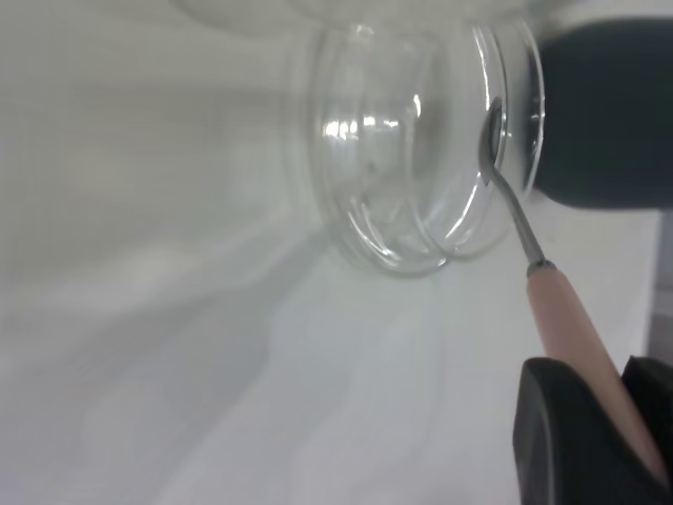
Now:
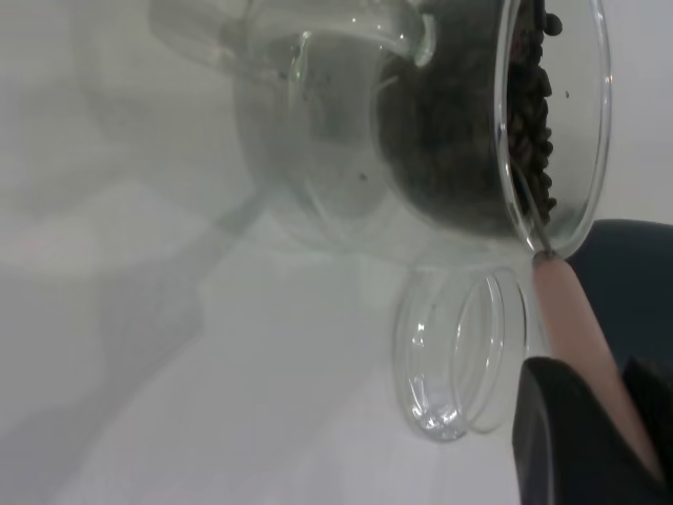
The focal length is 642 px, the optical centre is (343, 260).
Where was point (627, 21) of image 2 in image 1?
out of view
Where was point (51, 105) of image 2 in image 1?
out of view
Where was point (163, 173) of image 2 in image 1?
out of view
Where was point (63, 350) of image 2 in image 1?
out of view
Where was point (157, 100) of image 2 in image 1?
out of view
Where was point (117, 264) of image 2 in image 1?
out of view
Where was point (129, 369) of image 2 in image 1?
out of view
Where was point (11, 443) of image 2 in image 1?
out of view
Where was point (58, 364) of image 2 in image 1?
out of view
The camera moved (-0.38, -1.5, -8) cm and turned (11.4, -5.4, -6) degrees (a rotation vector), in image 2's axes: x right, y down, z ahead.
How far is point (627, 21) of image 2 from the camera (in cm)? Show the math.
Same point in image 1: out of view, so can't triangulate
Depth by eye ~ 47.0 cm
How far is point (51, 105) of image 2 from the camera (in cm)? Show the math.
Same point in image 1: out of view, so can't triangulate
Depth by eye ~ 15.6 cm
